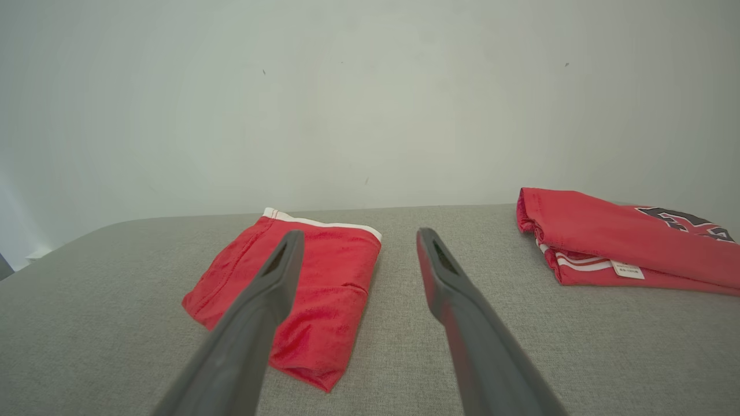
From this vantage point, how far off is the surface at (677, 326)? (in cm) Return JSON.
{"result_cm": 21.8}

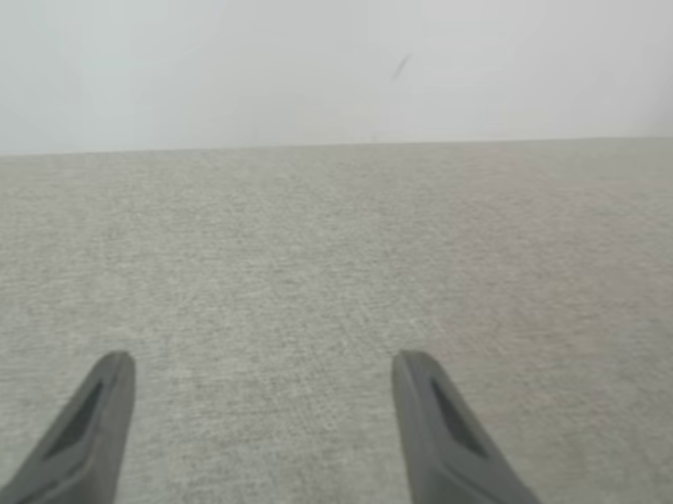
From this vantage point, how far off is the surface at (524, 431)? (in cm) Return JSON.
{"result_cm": 15.1}

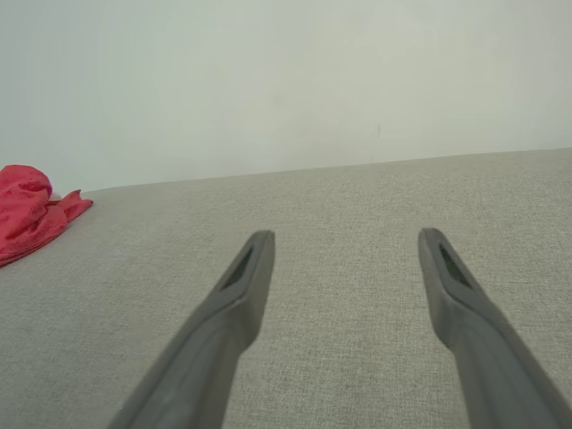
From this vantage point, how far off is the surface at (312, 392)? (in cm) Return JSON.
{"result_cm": 19.8}

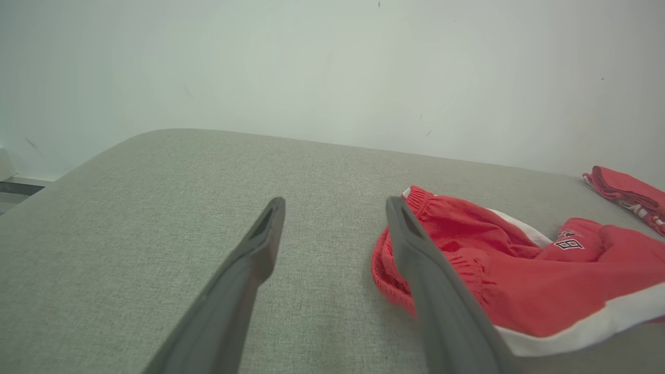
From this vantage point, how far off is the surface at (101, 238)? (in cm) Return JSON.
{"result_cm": 21.5}

